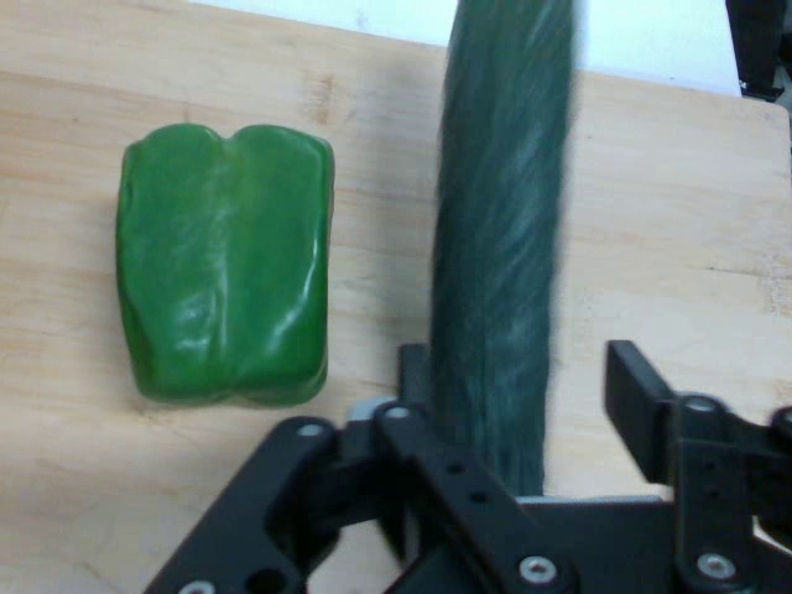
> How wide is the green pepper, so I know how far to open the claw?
Approx. 5.6cm.
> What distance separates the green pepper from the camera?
Approx. 20.8cm.
